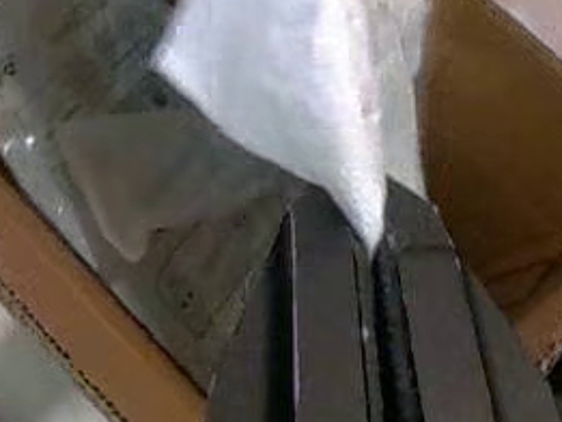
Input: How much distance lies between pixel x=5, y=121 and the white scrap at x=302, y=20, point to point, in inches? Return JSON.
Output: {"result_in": 17.3}
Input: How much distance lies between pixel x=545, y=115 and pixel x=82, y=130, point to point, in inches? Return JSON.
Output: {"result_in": 12.3}
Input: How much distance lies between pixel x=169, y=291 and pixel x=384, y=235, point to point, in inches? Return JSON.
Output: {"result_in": 18.7}
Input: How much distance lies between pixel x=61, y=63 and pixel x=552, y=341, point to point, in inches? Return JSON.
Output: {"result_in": 14.1}
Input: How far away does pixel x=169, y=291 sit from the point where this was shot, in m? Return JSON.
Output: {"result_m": 0.555}
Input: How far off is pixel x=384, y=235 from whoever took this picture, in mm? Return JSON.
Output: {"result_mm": 89}
